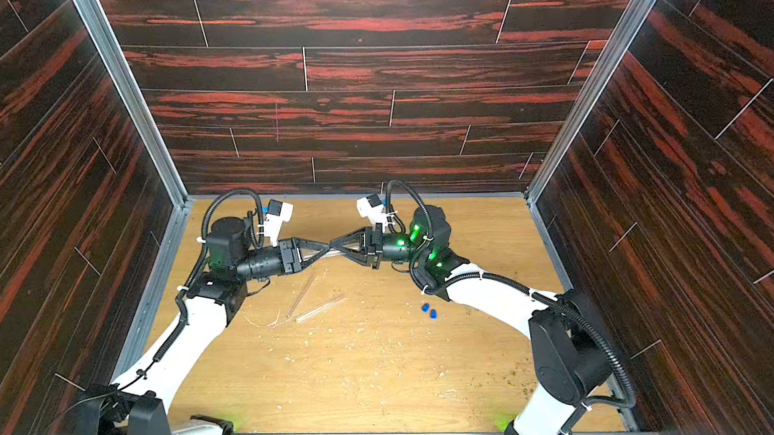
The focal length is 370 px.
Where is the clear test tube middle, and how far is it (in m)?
(310, 281), 1.010 m
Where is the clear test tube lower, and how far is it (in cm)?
(339, 300), 97.8 cm
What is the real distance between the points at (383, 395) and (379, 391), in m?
0.012
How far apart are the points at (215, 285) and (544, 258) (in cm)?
93.8
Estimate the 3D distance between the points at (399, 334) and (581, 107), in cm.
76.5
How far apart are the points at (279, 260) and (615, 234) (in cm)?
79.5
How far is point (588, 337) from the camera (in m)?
0.509
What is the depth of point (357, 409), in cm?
81.4
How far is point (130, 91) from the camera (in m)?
0.933
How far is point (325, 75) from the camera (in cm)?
91.0
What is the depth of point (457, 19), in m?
0.818
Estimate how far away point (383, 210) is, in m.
0.762
